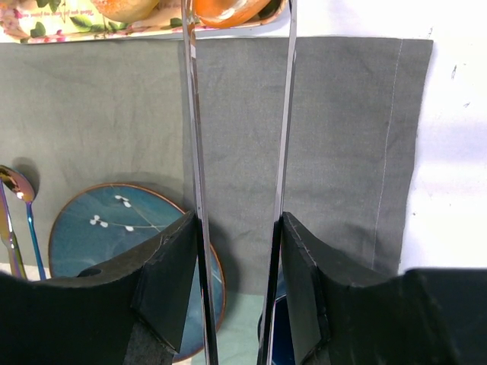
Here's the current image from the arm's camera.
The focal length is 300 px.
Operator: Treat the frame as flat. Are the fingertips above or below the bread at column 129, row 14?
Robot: Below.
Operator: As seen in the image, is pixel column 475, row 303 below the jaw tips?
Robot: Yep.
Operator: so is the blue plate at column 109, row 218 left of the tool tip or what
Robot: Yep.
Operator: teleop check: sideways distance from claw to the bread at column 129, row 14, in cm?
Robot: 10.0 cm to the left.
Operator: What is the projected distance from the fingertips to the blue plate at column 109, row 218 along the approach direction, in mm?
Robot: Around 96 mm.
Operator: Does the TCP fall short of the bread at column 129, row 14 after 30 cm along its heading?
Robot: Nope.
